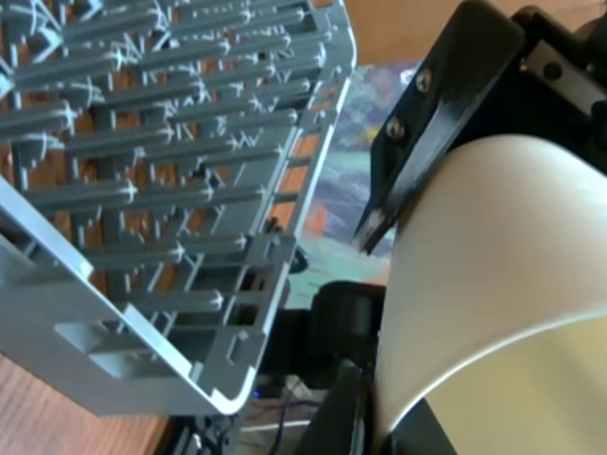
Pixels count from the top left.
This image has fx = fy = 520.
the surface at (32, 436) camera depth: 0.341 m.
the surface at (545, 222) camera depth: 0.088 m.
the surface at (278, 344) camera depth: 0.455 m.
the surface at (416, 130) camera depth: 0.134 m.
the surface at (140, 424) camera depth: 0.420 m.
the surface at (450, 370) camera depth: 0.071 m.
